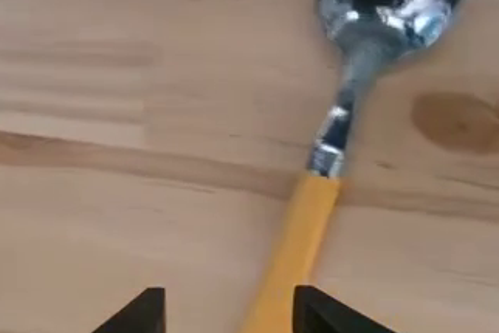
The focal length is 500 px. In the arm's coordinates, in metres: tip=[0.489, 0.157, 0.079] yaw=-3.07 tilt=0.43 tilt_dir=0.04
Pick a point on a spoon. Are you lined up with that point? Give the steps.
Spoon: pixel (330, 158)
Where the gripper would land: (310, 206)
Error right in the picture ~ 0.005 m
Error up in the picture ~ 0.018 m
Picture right, in the arm's axes = (cos(yaw), sin(yaw)) = (cos(-3.07), sin(-3.07)) = (-0.997, -0.072)
Picture up, in the arm's axes = (-sin(yaw), cos(yaw)) = (0.072, -0.997)
Move = error right * picture right + error up * picture up = 0.005 * (-0.997, -0.072) + 0.018 * (0.072, -0.997) = (-0.004, -0.018) m
Target = tip + move = (0.489, 0.157) + (-0.004, -0.018) = (0.485, 0.139) m
Length of the move = sqrt((-0.004)**2 + (-0.018)**2) = 0.018 m
Lined up (within 0.02 m)? 0.018 < 0.02, so yes
